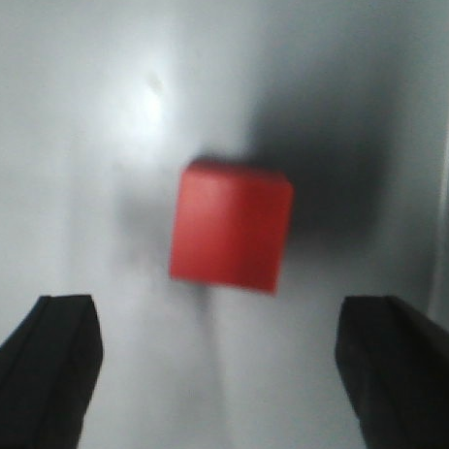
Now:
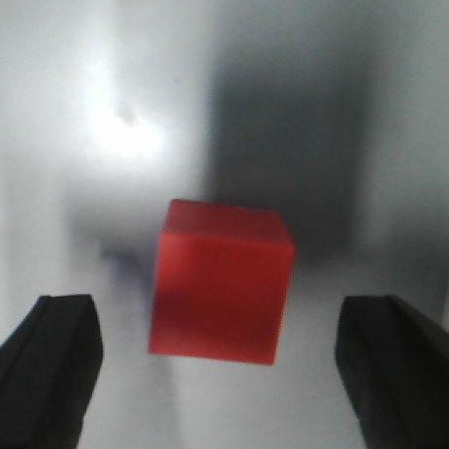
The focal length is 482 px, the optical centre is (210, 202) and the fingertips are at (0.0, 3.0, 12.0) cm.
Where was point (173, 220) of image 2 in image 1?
[191, 167]
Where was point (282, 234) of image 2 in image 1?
[283, 180]
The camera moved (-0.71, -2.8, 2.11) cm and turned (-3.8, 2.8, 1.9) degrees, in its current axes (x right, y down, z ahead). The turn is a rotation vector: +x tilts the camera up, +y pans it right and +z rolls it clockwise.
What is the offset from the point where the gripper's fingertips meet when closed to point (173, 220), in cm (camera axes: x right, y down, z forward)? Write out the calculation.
Same point in image 1: (191, 167)
Lens distortion: small
With the camera's turn undone = (191, 167) rotated by (3.8, -2.8, -1.9) degrees = (165, 136)
Disparity in y = 136 - 220 = -84 px
Pixels from centre = 136 - 202 = -66 px
Depth = (focal length * move down - pixels from centre * move ahead) / disparity = (482 * (-2.8) - (-66) * 2.11) / (-84) = (-1349.6 - (-139.26)) / (-84) = -1210.34 / (-84) = 14.4 cm
Right of the camera = (x - centre x) * depth / focal length = (173 - 210) * 14.4 / 482 = -1.1 cm
Down from the camera = (y - centre y) * depth / focal length = (220 - 202) * 14.4 / 482 = 0.5 cm
From the fingertips = (right, down, depth) - fingertips = (-1.1, 0.5, 14.4) - (0.0, 3.0, 12.0) = (-1.1, -2.5, 2.4) cm
If I closed now, would that point be between the fingertips? no
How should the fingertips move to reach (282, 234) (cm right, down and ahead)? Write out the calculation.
Same point in image 1: (283, 180)
Lens distortion: small
With the camera's turn undone = (283, 180) rotated by (3.8, -2.8, -1.9) degrees = (258, 146)
Disparity in y = 146 - 234 = -88 px
Pixels from centre = 146 - 202 = -56 px
Depth = (focal length * move down - pixels from centre * move ahead) / disparity = (482 * (-2.8) - (-56) * 2.11) / (-88) = (-1349.6 - (-118.16)) / (-88) = -1231.44 / (-88) = 14.0 cm
Right of the camera = (x - centre x) * depth / focal length = (282 - 210) * 14.0 / 482 = 2.1 cm
Down from the camera = (y - centre y) * depth / focal length = (234 - 202) * 14.0 / 482 = 0.9 cm
From the fingertips = (right, down, depth) - fingertips = (2.1, 0.9, 14.0) - (0.0, 3.0, 12.0) = (2.1, -2.1, 2.0) cm
If I closed now, would that point be between the fingertips? no
